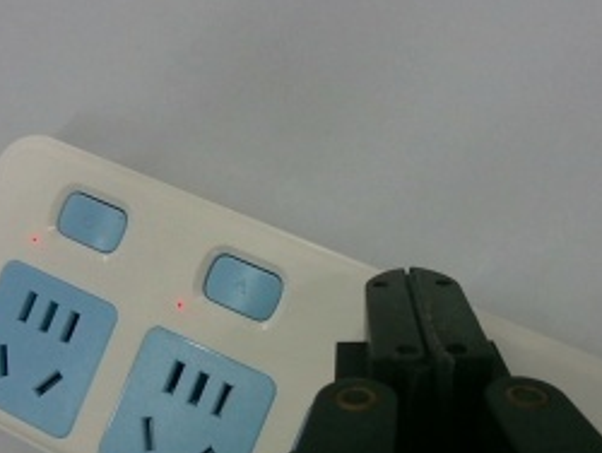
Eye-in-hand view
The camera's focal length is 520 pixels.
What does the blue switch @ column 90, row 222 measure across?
12 mm
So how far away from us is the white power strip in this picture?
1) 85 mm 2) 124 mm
2
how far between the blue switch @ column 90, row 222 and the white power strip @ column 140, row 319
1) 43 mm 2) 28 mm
2
